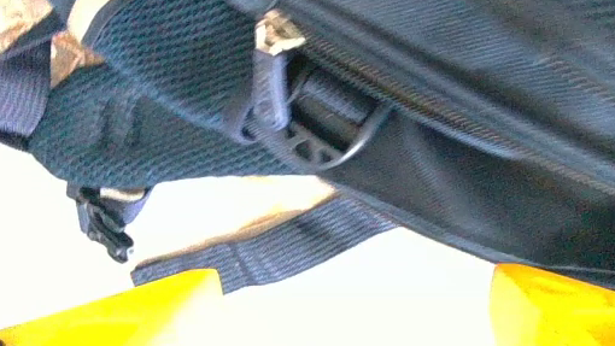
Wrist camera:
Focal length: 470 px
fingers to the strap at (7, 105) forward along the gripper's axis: 10 centimetres
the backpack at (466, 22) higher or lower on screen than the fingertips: Higher
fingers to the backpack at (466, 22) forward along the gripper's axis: 5 centimetres
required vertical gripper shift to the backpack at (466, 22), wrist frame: 4 centimetres up
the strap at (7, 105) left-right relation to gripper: Left
